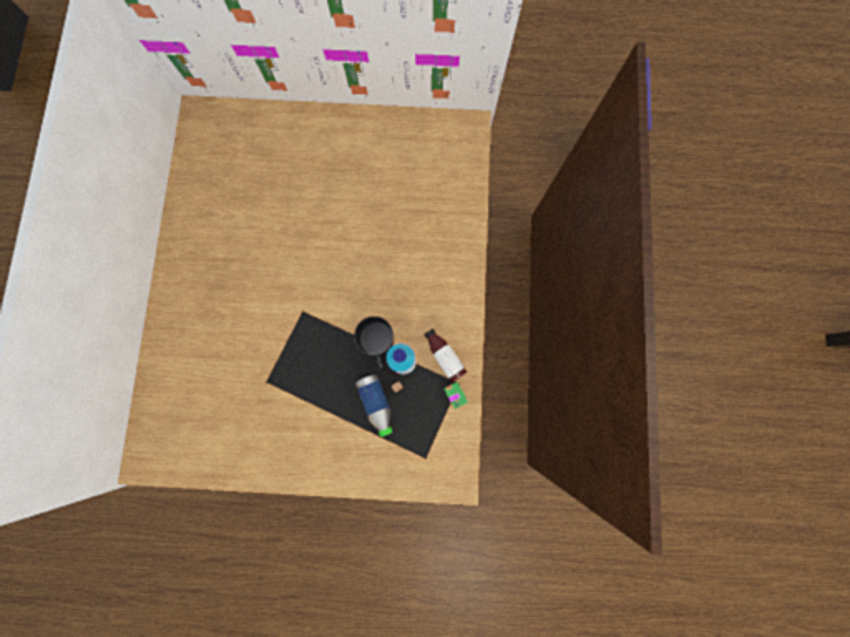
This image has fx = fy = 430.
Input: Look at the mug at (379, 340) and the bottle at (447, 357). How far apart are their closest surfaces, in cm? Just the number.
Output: 7.5
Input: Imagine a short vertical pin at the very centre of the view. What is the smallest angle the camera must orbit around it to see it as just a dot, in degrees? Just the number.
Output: 10
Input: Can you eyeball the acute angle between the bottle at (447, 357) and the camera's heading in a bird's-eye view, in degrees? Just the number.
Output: 34
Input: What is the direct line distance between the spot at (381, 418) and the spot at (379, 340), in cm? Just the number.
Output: 19.9
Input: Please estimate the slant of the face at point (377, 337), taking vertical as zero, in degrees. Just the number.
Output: 90
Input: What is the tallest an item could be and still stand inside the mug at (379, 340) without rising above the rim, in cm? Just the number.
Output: 7.6
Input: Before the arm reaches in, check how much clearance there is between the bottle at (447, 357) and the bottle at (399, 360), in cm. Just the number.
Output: 4.0
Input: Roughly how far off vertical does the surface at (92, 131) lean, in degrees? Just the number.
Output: 0
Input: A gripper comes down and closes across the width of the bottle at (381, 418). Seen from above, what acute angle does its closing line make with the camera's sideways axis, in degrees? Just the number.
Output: 21
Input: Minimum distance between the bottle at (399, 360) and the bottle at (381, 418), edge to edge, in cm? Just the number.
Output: 4.2
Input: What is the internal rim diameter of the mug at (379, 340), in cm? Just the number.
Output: 9.2
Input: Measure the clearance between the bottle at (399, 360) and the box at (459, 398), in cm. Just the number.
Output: 9.2
